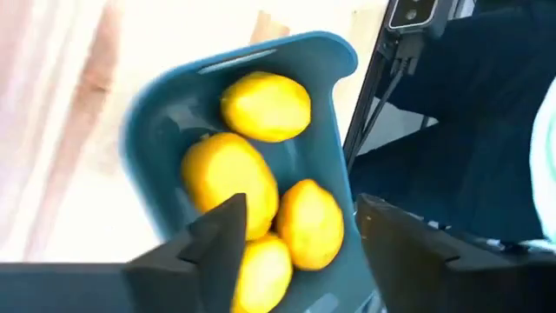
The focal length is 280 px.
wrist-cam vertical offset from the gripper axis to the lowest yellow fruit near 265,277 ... Down: 94 millimeters
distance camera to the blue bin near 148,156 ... 187 millimeters
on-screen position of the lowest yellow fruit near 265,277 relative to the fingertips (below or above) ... Below
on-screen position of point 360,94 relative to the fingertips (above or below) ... Above
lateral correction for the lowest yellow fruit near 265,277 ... Left: 21 millimeters
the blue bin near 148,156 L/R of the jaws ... Left
